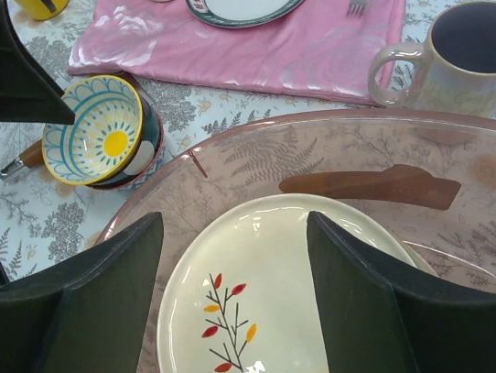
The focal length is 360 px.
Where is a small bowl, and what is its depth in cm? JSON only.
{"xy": [85, 152], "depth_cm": 41.2}
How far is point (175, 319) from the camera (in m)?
0.29
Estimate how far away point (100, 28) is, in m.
0.58
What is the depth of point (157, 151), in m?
0.39
